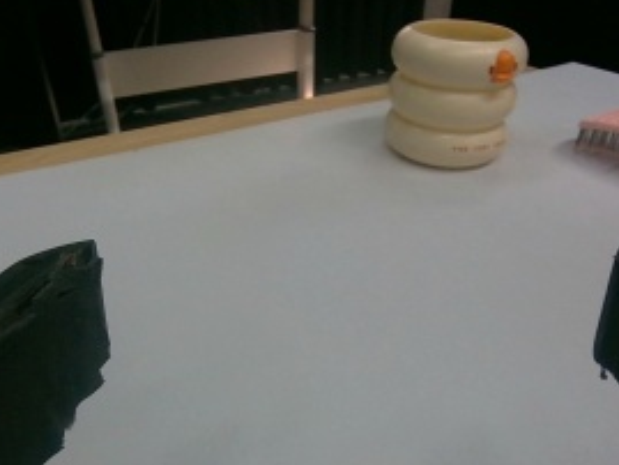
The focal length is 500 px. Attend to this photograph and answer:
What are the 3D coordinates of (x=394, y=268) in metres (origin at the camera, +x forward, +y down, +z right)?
(0.301, 0.022, 0.051)

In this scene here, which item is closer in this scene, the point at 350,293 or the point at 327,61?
the point at 350,293

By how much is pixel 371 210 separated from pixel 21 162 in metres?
0.318

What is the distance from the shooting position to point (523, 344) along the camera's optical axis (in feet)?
0.821

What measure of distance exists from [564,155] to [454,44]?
0.159 meters

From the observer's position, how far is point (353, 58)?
7.872 ft

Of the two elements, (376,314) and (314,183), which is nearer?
(376,314)

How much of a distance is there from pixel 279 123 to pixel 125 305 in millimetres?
279

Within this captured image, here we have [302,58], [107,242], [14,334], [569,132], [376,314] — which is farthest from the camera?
[302,58]

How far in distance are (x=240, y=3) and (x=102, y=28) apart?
55.0 centimetres

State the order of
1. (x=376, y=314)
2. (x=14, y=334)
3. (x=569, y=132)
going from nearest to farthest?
(x=14, y=334), (x=376, y=314), (x=569, y=132)

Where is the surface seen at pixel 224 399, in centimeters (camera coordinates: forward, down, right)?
(21.9, 7.4, -3.8)

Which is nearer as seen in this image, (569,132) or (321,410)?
(321,410)

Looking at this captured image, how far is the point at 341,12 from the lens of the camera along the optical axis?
2209 millimetres

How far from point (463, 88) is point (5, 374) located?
14.45 inches

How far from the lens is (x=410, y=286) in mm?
286

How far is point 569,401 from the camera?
22.1 cm

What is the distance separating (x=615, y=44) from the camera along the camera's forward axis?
1170mm

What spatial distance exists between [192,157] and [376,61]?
2.214m

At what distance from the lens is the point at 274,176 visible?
1.303 ft

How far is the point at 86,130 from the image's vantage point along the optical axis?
1.876 m

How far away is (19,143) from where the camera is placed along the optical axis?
1644 mm

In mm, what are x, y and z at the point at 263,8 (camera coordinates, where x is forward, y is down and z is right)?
(2041, -909, -188)
